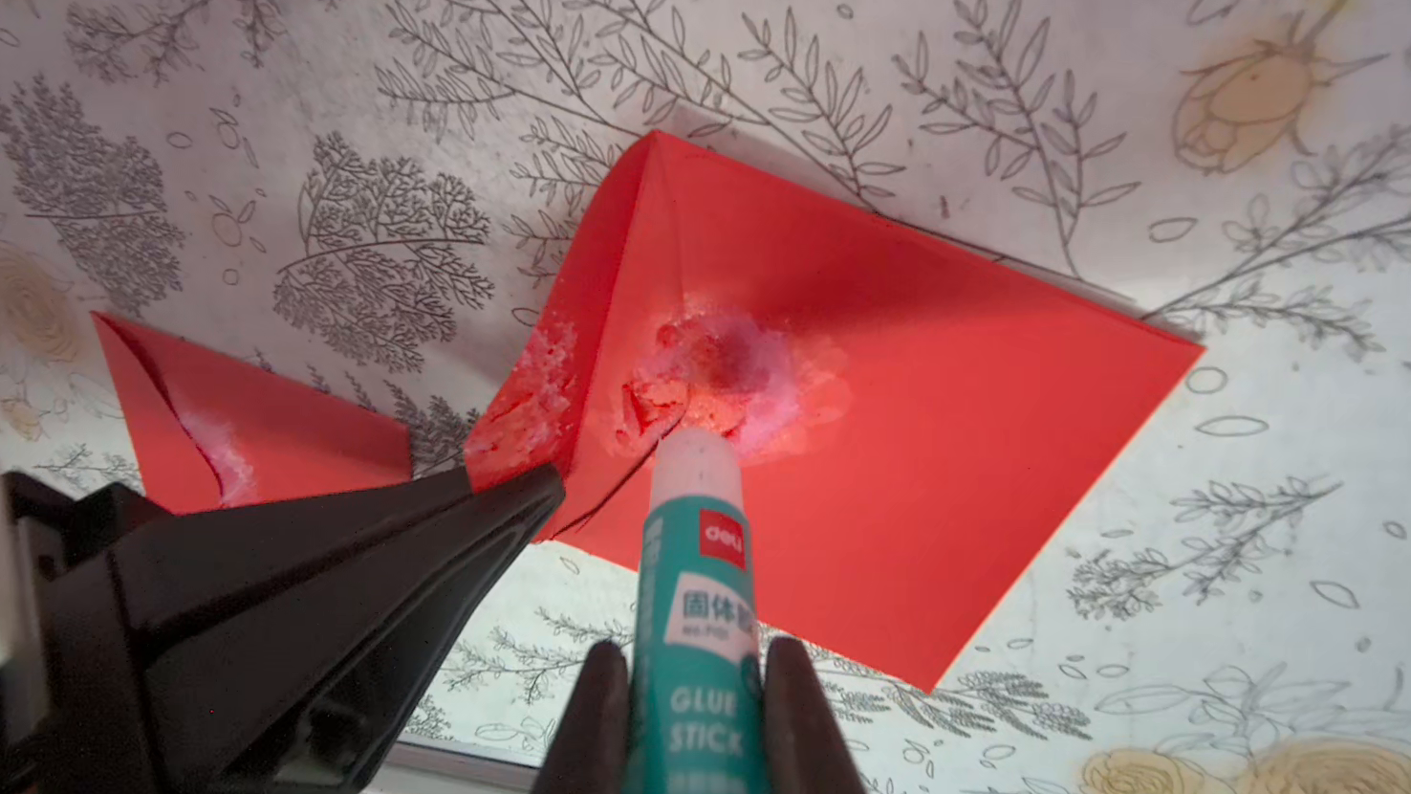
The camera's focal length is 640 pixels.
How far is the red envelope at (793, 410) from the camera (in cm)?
14.0
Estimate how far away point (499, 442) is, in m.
0.128
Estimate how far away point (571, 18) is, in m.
0.121
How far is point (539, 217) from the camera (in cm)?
14.1
